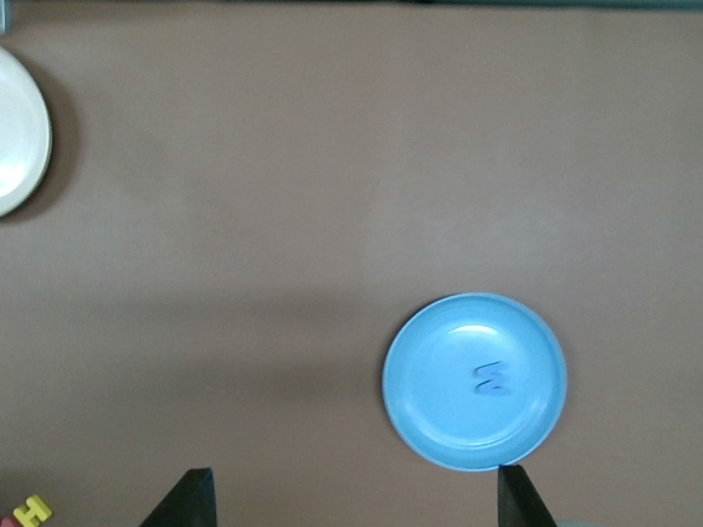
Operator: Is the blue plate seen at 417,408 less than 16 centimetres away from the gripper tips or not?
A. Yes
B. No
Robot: B
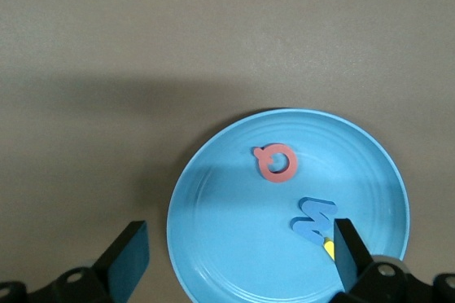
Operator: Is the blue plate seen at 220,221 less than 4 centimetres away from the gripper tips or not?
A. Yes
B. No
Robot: B
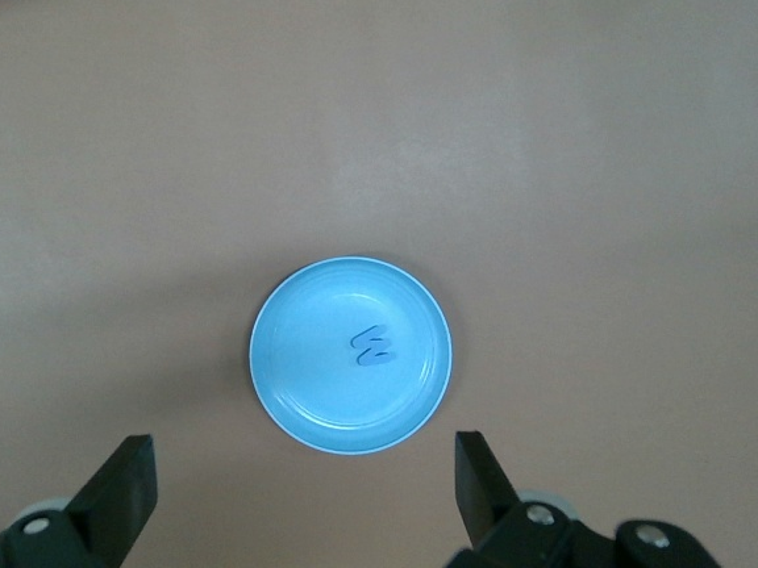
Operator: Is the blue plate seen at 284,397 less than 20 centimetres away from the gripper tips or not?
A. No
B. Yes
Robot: A
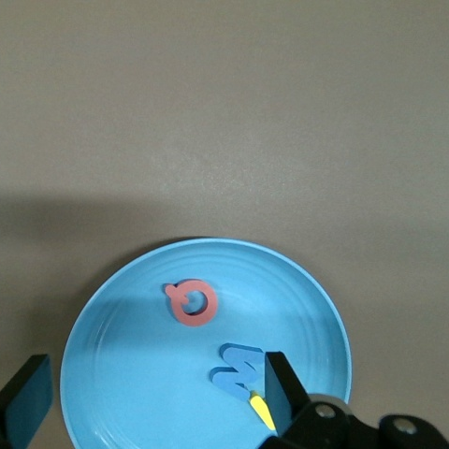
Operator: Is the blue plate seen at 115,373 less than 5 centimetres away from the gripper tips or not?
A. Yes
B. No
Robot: B
